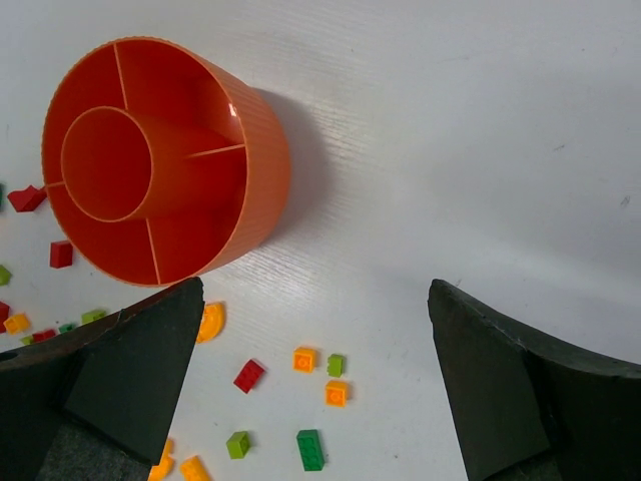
Measured left/right from the fingertips, the small green lego at (335,361) sits 1.0 centimeters right.
The small green lego at (335,361) sits 31.4 centimeters from the camera.
From the fingertips, the distance to the red lego at (252,371) comes to 21.5 centimeters.
To center on the green brick at (238,445), the arm must translate left.
The green brick at (238,445) lies at roughly 33.8 centimeters from the camera.
